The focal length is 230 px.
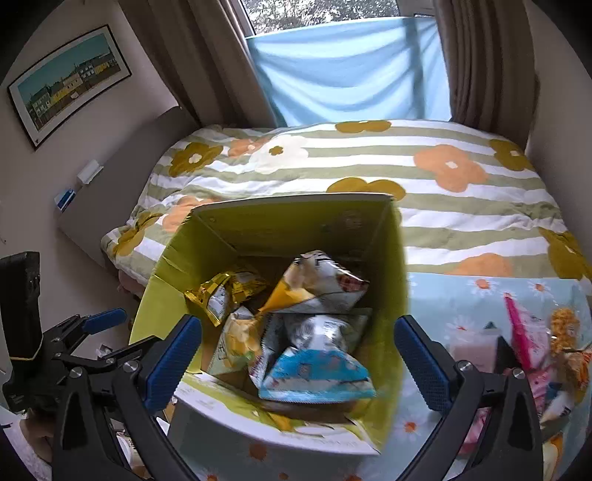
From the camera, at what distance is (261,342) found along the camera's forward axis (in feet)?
0.74

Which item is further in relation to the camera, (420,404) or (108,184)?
(108,184)

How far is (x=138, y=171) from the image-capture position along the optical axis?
0.93 metres

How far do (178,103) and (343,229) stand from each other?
143.2 cm

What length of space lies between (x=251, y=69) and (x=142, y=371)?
52.47 inches

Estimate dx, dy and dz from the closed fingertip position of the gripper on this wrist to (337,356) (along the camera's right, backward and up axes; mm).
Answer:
(36, -59, -58)

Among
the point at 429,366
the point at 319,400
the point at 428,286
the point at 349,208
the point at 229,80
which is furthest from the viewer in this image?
the point at 229,80

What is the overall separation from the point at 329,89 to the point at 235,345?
4.291 ft

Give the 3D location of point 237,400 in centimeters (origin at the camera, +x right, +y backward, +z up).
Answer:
(-6.4, -20.6, -16.4)

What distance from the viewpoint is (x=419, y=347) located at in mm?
81

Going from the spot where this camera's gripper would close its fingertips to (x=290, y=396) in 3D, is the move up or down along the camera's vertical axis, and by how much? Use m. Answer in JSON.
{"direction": "down", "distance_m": 0.099}

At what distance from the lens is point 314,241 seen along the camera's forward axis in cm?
30.5

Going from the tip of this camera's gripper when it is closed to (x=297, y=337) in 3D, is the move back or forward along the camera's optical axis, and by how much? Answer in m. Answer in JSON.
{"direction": "forward", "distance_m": 0.090}

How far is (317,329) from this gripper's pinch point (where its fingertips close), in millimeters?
92

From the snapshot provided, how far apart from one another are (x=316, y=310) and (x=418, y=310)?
0.470 ft

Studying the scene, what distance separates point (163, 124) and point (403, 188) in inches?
50.83

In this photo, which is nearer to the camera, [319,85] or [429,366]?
[429,366]

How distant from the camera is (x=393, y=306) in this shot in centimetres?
18.3

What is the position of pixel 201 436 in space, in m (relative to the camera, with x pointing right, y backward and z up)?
(-0.140, -0.231, -0.273)

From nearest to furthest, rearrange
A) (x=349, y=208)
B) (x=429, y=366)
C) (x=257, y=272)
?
(x=429, y=366) < (x=349, y=208) < (x=257, y=272)

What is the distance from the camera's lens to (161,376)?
0.07m

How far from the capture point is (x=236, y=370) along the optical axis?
0.813 ft

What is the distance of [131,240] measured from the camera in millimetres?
735

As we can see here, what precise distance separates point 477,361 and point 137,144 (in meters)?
1.46

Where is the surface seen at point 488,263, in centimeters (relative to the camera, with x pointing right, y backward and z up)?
(43.7, -37.6, -2.4)

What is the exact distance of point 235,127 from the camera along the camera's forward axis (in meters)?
1.21

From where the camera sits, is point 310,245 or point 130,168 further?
point 130,168
